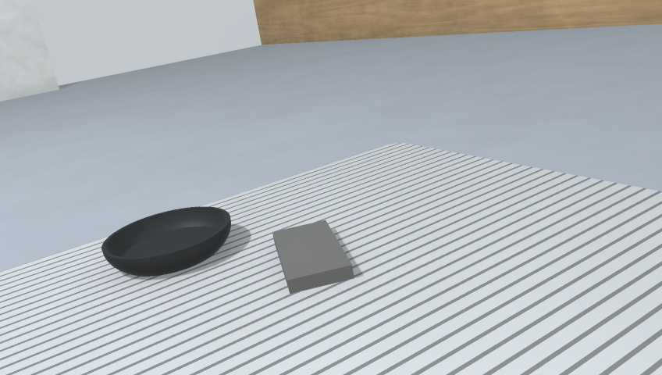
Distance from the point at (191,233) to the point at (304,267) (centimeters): 10.1
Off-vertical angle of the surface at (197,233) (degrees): 90
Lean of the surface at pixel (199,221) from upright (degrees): 32
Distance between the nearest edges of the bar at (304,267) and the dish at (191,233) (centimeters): 2.4
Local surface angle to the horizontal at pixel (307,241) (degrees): 0
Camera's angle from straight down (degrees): 72
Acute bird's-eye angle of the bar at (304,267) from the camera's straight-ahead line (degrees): 9
